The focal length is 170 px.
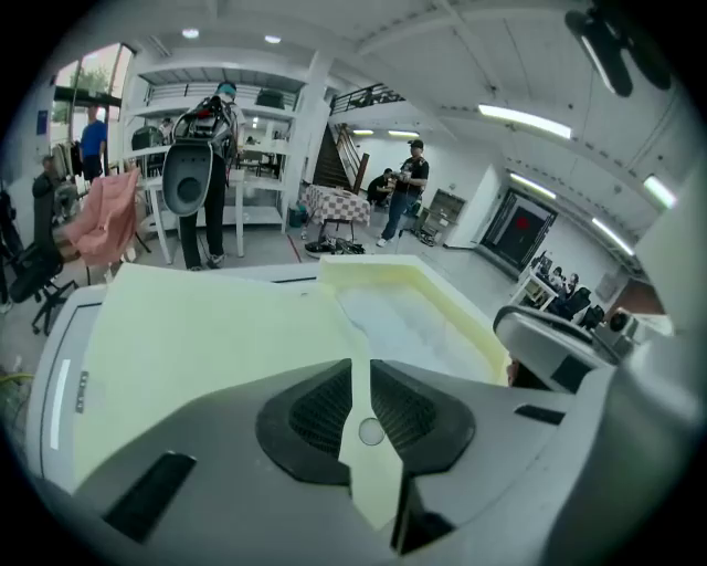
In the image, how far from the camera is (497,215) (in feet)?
15.440

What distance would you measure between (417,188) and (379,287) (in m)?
2.468

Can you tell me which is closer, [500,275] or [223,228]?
[223,228]

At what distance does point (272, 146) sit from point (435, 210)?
3.935m

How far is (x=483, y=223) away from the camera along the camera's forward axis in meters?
4.472

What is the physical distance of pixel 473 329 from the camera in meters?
0.256

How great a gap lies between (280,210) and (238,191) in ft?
3.670

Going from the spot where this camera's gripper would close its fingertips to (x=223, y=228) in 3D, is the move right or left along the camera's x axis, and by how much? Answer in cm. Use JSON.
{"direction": "left", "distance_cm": 173.1}

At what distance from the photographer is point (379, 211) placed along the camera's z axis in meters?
3.622

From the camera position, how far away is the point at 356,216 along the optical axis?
201.8 cm

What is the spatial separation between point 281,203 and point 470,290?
330.4cm

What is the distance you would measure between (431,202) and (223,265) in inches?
181.50

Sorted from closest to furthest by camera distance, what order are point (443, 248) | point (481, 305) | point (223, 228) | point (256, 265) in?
point (256, 265), point (223, 228), point (481, 305), point (443, 248)

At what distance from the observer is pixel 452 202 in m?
3.591

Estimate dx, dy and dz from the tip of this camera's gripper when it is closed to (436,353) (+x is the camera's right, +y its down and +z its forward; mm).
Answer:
(119, 62, 131)

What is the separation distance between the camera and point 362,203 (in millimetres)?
1949

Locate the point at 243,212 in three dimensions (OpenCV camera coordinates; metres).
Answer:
(-1.527, -0.920, 1.882)

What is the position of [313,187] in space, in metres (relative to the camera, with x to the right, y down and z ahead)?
(-0.569, -1.204, 1.927)

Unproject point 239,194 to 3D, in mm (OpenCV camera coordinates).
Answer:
(-1019, -753, 1158)

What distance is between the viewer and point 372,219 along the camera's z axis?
3.485 meters

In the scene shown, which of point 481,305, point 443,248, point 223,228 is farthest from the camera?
point 443,248

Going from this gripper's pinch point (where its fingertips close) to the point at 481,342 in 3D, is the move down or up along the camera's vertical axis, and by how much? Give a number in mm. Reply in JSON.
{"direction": "down", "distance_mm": 54}

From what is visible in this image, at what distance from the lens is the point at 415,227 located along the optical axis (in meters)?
4.240

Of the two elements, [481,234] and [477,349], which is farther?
[481,234]

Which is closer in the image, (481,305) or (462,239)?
(481,305)

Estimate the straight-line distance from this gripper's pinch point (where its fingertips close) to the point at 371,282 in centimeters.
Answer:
20.9

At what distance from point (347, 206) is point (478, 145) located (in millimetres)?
3818
